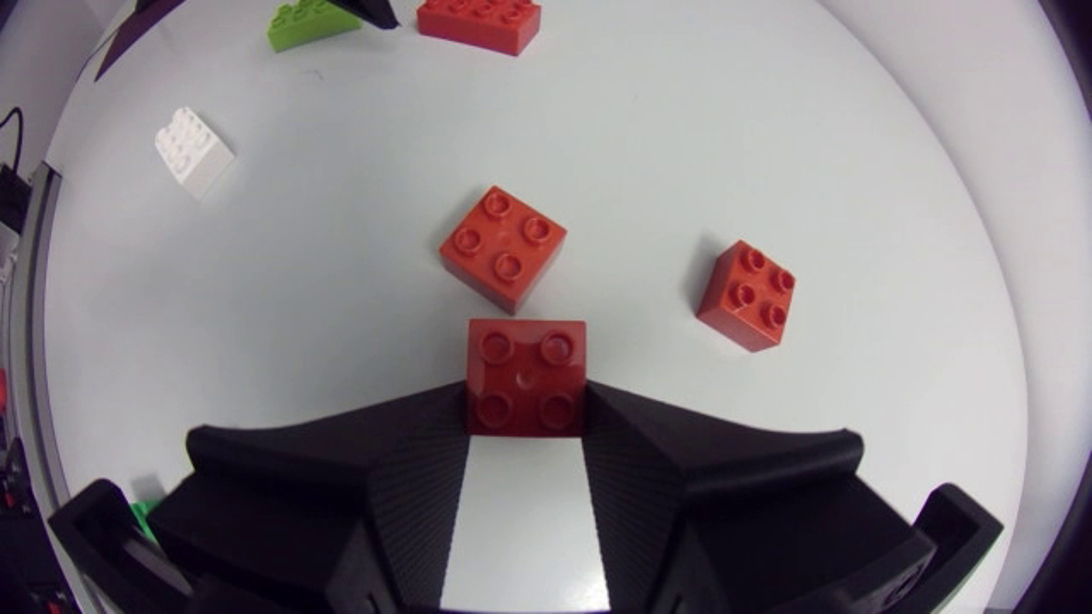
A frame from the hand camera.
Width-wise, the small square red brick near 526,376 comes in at 3.2 cm.
